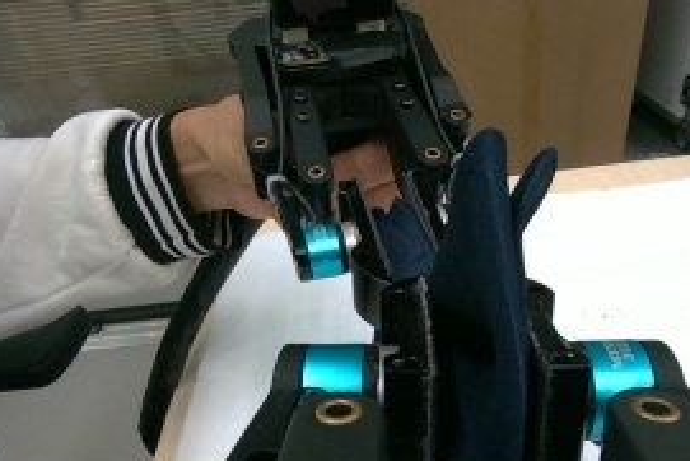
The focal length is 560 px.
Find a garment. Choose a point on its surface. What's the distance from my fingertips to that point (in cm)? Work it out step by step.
Where the fingertips would meet: pixel (449, 334), depth ~ 11.2 cm
Garment: pixel (24, 227), depth ~ 29.3 cm
Ahead = object depth - fingertip depth = 29.3 - 11.2 = 18.1 cm
Right of the fingertips ~ -21.2 cm
Down from the fingertips ~ -4.6 cm
Total distance = sqrt(ahead**2 + right**2 + down**2) = sqrt(18.1**2 + (-21.2)**2 + (-4.6)**2) = 28.3 cm
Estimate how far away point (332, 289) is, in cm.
45.6
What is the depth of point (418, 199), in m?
0.162
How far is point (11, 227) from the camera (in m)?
0.294
